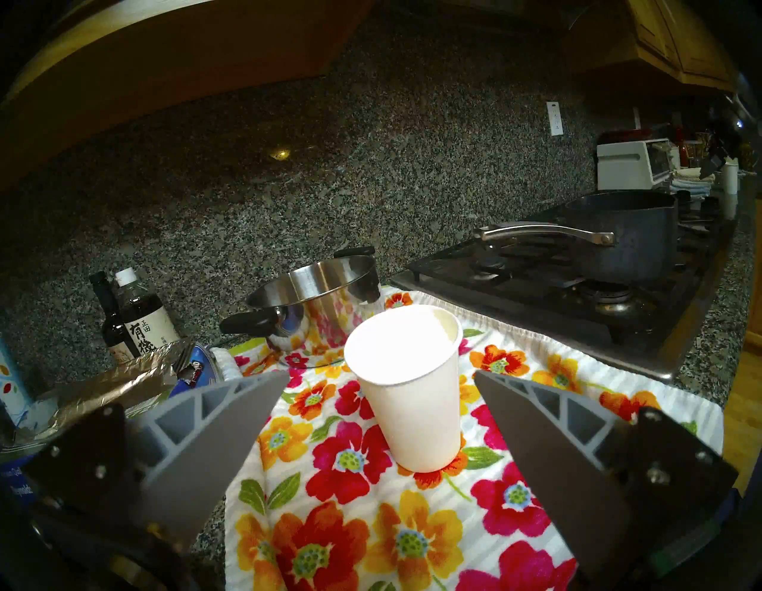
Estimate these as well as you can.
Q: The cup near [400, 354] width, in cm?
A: 6.6 cm
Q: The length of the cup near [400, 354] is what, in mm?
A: 124 mm
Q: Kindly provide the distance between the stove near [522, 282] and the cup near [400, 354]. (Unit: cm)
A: 29.9 cm
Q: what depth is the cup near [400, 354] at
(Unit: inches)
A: 9.0 in
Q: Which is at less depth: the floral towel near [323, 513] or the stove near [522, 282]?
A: the floral towel
